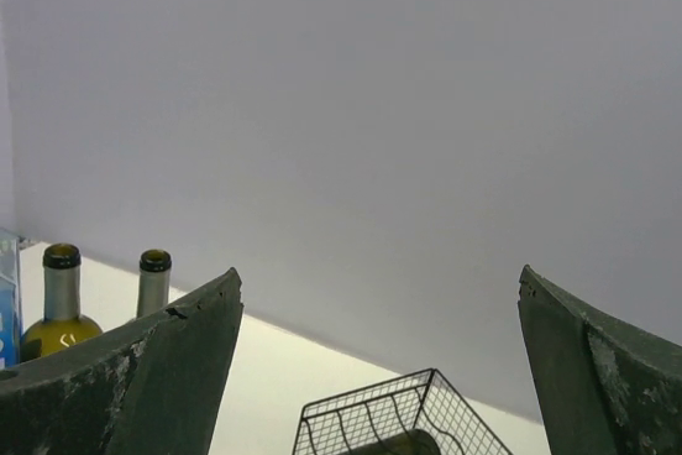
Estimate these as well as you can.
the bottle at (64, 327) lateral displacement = left: 31 cm
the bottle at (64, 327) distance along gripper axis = 14 cm
